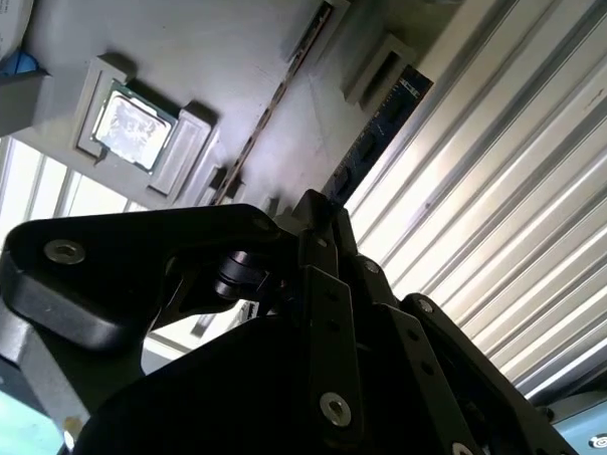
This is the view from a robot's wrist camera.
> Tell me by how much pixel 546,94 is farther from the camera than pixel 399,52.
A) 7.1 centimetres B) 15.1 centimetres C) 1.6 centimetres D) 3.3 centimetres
D
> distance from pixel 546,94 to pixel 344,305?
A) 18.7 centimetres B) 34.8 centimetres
A
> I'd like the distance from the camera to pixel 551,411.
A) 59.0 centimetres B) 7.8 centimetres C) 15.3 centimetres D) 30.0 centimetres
D
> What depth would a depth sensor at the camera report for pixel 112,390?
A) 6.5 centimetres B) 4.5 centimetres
A
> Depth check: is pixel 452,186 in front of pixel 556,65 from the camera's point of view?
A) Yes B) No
B
